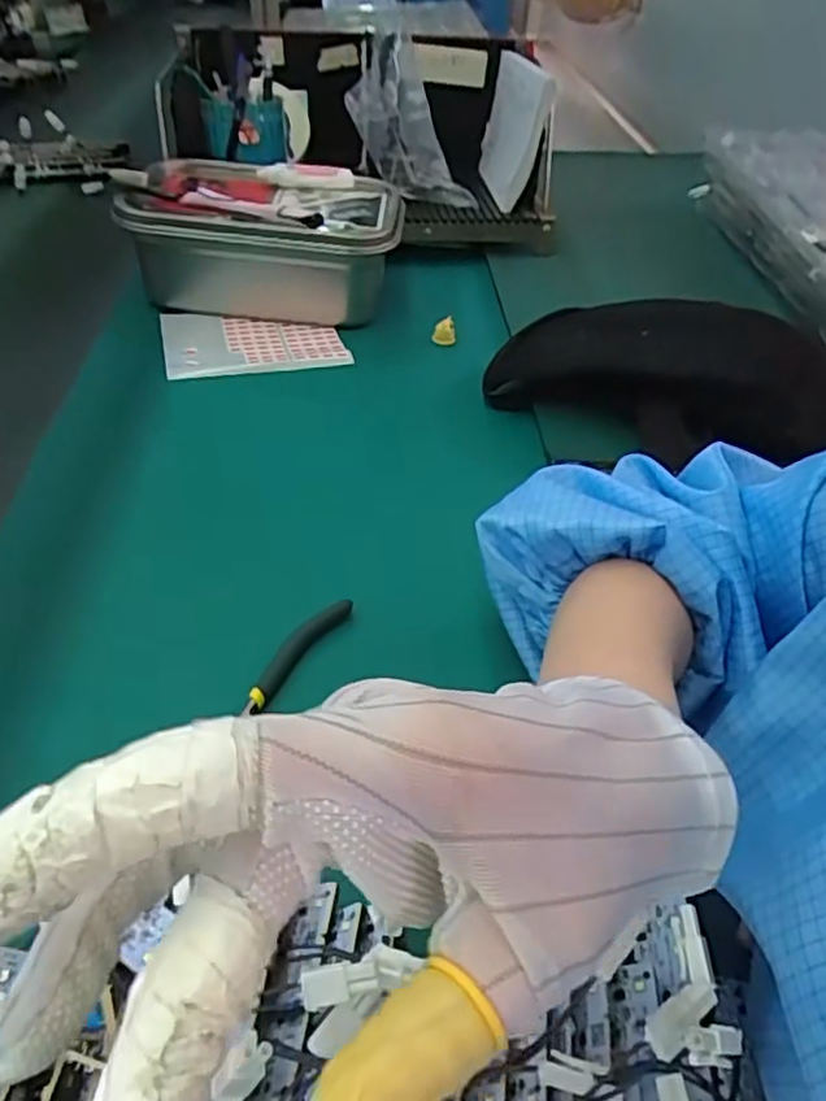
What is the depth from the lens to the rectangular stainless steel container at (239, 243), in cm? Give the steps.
Opposite edges: (111, 209), (400, 241)
Physical size across the view ≈ 26.9 cm
Size in the image = √((400 - 111)² + (241 - 209)²) = 291 px
Focal length ≈ 750 px
Distance = focal length × physical size / size in the image = 750 × 26.9 / 291 = 69.3 cm
